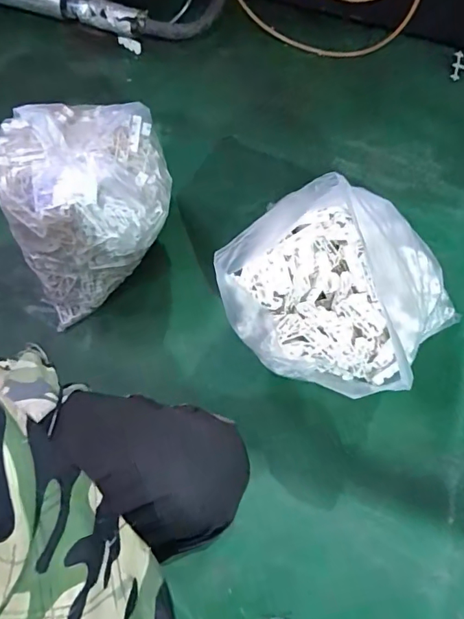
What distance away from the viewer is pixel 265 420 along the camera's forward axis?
892 mm

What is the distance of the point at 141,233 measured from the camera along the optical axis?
2.704 feet

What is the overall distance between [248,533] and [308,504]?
11.4 cm

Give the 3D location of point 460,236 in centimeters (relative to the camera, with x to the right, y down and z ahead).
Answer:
(51.6, -17.0, 107.3)

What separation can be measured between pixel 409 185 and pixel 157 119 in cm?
64.3

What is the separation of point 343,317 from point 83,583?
58.8 cm

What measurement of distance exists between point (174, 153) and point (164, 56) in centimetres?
34.5

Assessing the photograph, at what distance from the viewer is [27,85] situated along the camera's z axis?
1220 millimetres

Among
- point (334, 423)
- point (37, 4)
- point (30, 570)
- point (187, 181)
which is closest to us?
point (30, 570)

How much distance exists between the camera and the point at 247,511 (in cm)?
84.8

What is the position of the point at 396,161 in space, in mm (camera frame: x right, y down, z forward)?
(399, -364, 1135)

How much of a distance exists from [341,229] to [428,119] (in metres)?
0.65

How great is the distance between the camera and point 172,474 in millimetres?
384

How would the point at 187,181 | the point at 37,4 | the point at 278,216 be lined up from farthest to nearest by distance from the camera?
1. the point at 37,4
2. the point at 187,181
3. the point at 278,216

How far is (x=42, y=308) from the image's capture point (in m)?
0.95

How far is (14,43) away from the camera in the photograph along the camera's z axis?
126.9cm

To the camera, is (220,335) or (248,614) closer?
(248,614)

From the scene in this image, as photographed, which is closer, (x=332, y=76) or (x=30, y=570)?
(x=30, y=570)

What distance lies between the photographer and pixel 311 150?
1151mm

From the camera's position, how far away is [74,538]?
0.852 ft

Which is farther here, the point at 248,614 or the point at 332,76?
the point at 332,76

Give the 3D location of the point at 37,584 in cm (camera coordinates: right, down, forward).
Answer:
(-10.0, 14.0, 24.8)

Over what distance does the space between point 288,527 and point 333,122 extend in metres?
0.94
